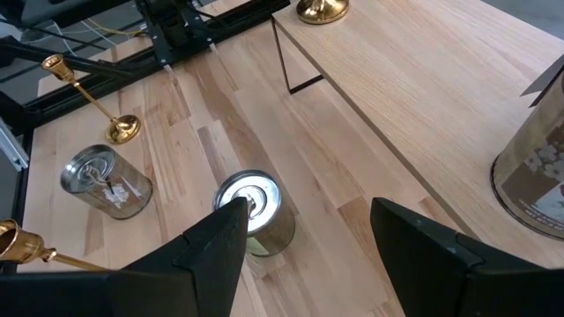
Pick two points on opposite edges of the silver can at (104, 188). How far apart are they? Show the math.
True span: about 7.4 cm
Opposite edges: (94, 206), (122, 157)
Span in the image = sqrt((122 - 94)^2 + (206 - 157)^2) = 56 px
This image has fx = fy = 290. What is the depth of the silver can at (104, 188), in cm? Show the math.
Distance = focal length * true span / span in the image = 290 * 7.4 / 56 = 38.3 cm
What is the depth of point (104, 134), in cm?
54.3
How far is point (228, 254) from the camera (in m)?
0.079
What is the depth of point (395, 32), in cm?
31.5
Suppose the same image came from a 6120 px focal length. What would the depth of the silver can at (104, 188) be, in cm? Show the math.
Distance = focal length * true span / span in the image = 6120 * 7.4 / 56 = 808.7 cm
